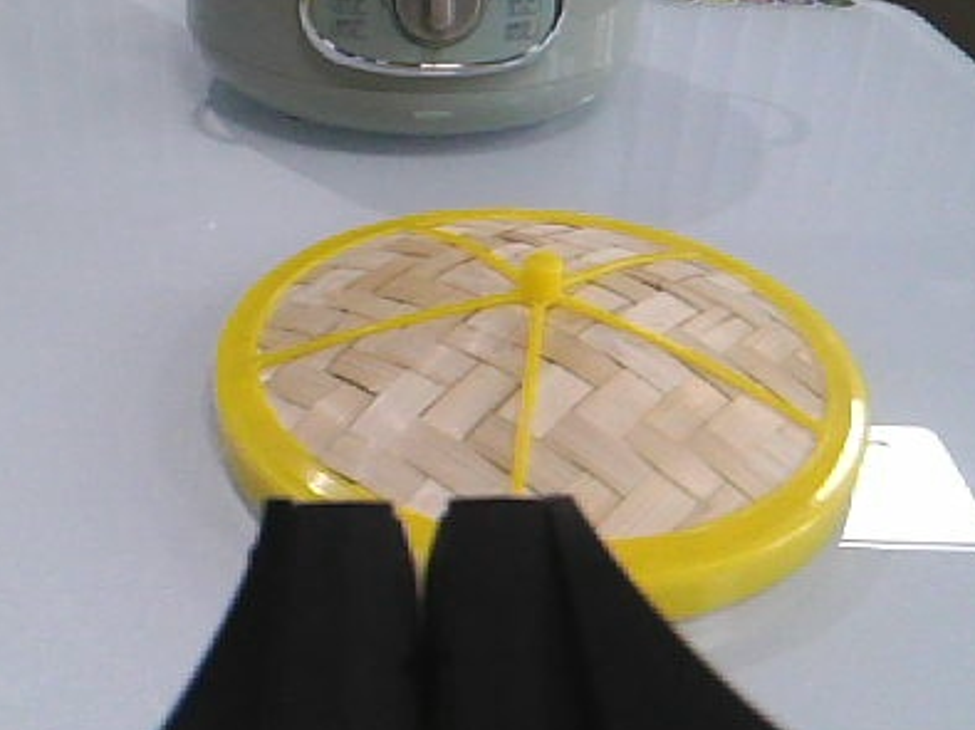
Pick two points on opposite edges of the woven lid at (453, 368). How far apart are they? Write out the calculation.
Real size ≈ 21.1 cm
Edges: (237, 313), (855, 471)
Size in pixels = √((855 − 237)² + (471 − 313)²) = 638 px
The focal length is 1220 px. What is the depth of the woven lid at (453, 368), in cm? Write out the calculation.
Depth = focal length × real size / size in pixels = 1220 × 21.1 / 638 = 40.3 cm
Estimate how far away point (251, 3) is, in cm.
58.5
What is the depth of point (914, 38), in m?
0.810
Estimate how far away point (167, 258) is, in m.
0.510
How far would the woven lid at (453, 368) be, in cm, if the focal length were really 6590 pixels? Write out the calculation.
Depth = focal length × real size / size in pixels = 6590 × 21.1 / 638 = 217.9 cm
